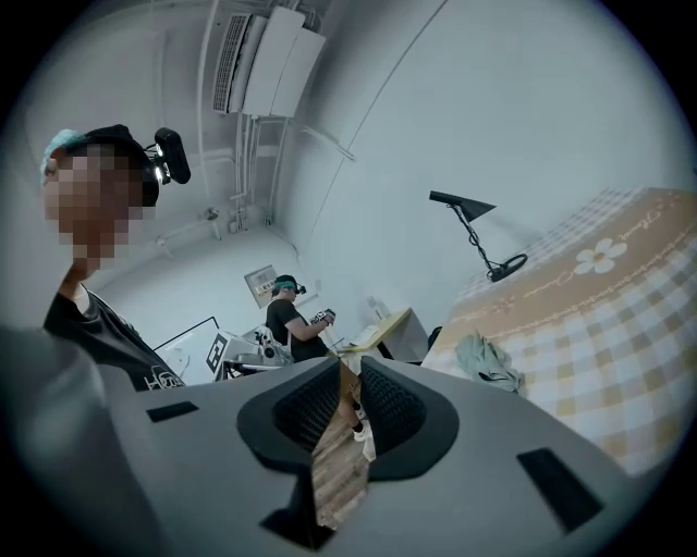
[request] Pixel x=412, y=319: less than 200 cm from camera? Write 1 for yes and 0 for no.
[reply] 1
